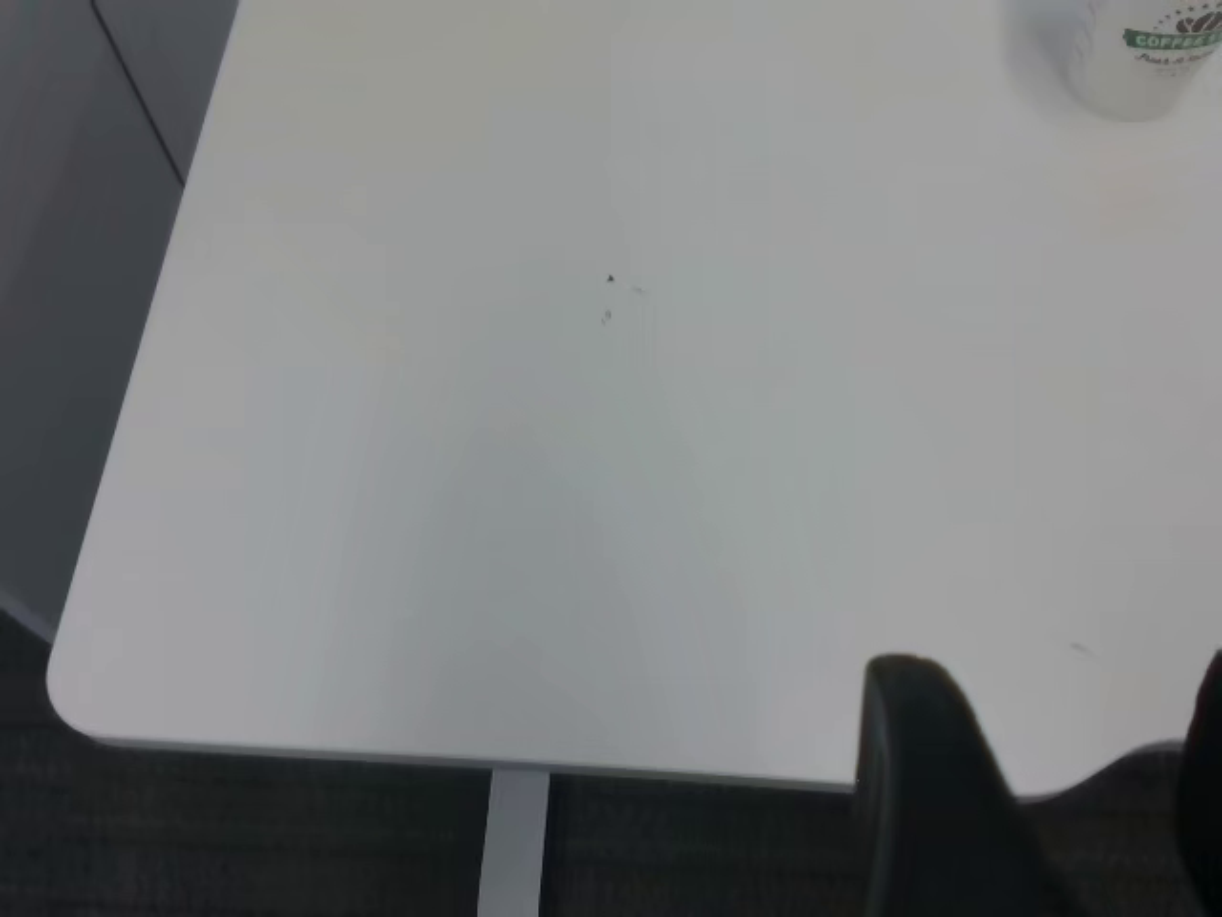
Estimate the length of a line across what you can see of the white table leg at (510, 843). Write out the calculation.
True size ≈ 5.7 cm
Endpoints: (485, 841), (542, 847)
Size in pixels = sqrt((542 - 485)^2 + (847 - 841)^2) = 57 px
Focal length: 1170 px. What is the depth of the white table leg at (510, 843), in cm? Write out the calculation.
Depth = focal length * true size / size in pixels = 1170 * 5.7 / 57 = 117.0 cm
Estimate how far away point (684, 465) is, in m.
0.52
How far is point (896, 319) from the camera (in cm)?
54.9
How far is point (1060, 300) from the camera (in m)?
0.55
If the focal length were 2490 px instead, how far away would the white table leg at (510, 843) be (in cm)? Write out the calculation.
Depth = focal length * true size / size in pixels = 2490 * 5.7 / 57 = 249.0 cm
